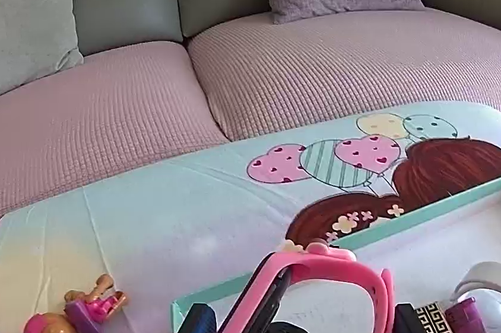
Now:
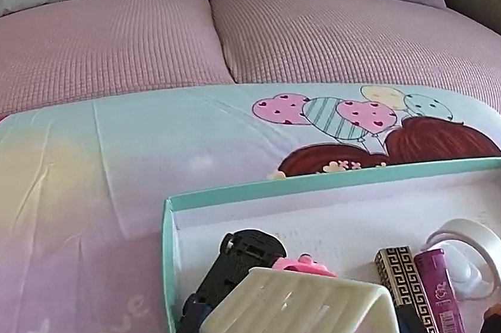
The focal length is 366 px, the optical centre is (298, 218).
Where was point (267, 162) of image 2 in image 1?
[272, 232]
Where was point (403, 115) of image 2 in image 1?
[406, 143]
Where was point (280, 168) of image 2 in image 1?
[287, 236]
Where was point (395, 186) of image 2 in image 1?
[413, 232]
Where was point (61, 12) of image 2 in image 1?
[39, 91]
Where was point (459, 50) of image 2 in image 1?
[448, 52]
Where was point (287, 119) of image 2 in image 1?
[285, 176]
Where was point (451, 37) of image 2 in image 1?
[437, 39]
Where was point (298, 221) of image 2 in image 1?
[315, 295]
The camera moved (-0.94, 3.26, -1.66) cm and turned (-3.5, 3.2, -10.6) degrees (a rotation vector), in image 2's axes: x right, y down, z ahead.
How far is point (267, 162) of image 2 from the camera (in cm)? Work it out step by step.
Match in image 1: (272, 232)
Lens distortion: small
With the camera's turn undone = (272, 232) rotated by (3.5, -3.2, 10.6) degrees = (251, 203)
Parallax in y = 203 − 162 = 41 px
Pixels from centre = 203 − 218 = -15 px
Depth = (focal length × move down − pixels from centre × move ahead) ÷ parallax = (366 × 3.26 − (-15) × (-1.66)) ÷ 41 = (1193.16 − 24.9) ÷ 41 = 1168.26 ÷ 41 = 28.5 cm
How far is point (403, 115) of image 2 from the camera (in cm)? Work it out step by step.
Match in image 1: (406, 143)
Lens distortion: too large to triangulate
Estimated depth ≈ 36.2 cm
